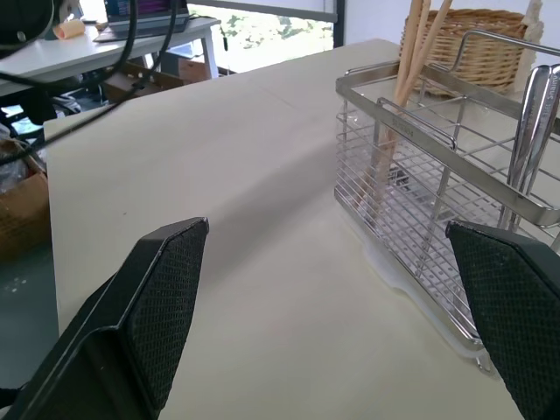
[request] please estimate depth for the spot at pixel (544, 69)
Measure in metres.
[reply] About 0.18 metres.
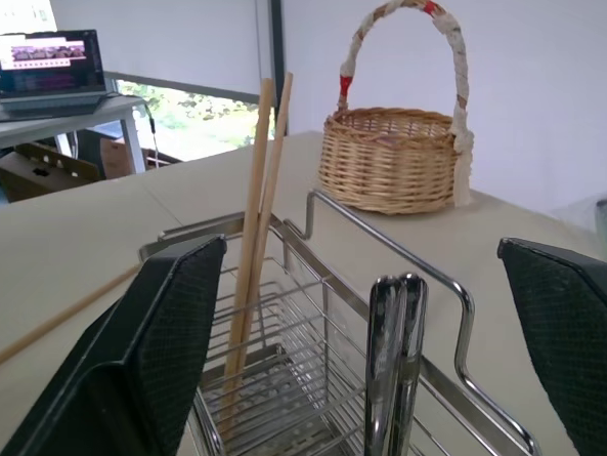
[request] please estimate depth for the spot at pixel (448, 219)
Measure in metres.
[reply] About 0.52 metres.
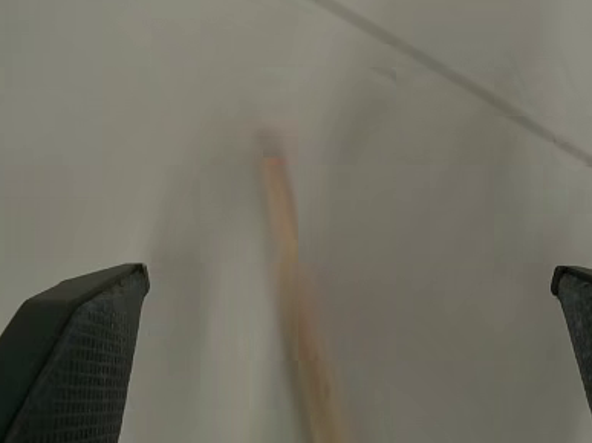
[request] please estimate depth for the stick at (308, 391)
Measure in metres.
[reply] About 0.12 metres.
